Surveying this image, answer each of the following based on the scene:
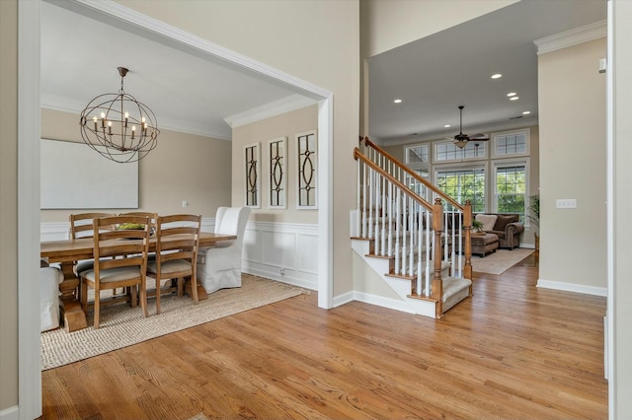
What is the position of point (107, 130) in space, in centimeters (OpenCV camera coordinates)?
(-350, -133, 533)

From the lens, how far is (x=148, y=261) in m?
3.52

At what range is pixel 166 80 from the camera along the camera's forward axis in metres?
4.09

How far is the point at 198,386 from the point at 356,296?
6.61 feet

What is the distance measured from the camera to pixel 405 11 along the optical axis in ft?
12.5

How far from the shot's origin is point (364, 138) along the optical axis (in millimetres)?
3984

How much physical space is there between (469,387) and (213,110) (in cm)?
516

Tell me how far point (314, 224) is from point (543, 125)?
10.3 feet

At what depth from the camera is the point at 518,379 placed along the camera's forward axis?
75.0 inches

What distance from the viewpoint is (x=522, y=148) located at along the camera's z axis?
786 cm

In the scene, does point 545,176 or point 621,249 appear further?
point 545,176

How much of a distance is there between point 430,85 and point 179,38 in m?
4.46

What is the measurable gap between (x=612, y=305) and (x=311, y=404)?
1.40m

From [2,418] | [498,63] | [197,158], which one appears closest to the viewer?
[2,418]

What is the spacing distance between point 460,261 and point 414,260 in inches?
21.3

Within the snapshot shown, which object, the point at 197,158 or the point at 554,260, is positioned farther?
the point at 197,158

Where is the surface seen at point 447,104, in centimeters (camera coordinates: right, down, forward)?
(264, -213, 638)

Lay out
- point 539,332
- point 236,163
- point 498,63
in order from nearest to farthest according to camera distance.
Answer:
point 539,332 → point 498,63 → point 236,163

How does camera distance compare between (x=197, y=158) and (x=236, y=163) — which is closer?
(x=236, y=163)

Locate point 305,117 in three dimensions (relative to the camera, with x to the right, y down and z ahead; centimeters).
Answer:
(-14, -129, 443)

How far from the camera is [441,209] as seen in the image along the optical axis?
301 centimetres

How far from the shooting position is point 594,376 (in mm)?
1915

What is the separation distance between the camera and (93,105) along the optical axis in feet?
16.3
